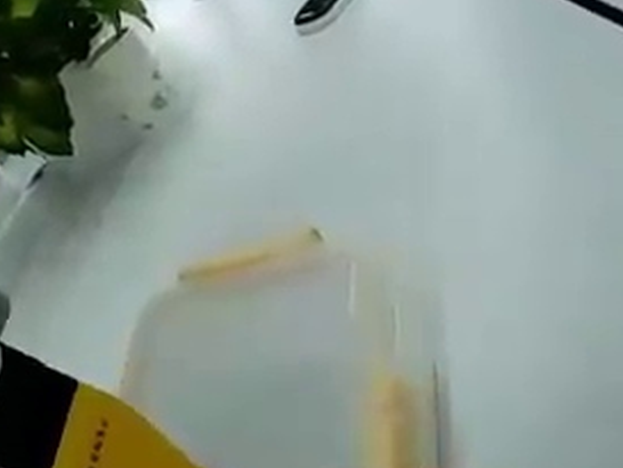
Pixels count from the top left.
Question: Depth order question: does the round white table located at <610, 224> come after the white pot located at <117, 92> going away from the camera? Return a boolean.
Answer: false

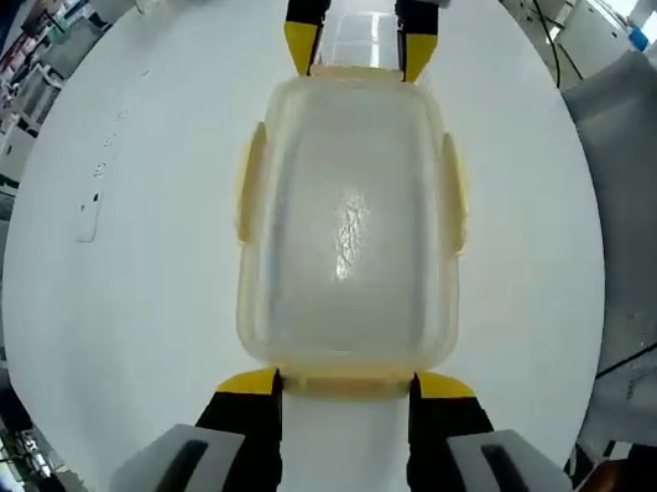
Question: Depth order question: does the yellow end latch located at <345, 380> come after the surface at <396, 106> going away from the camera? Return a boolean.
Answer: false

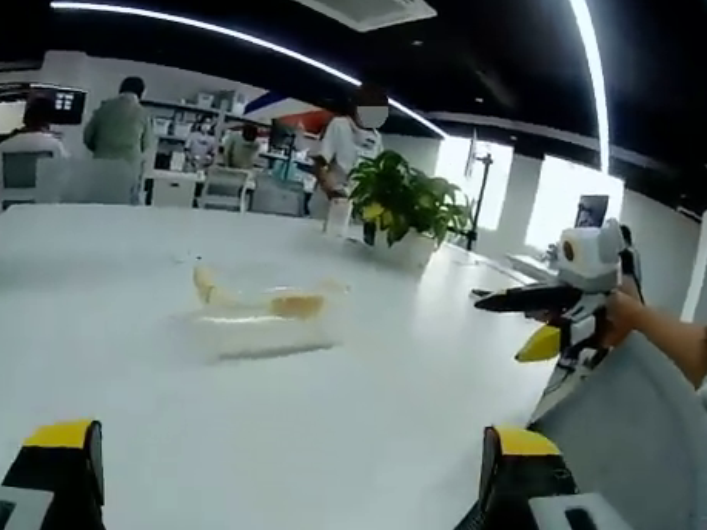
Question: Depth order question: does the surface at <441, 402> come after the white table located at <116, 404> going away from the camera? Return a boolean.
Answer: true

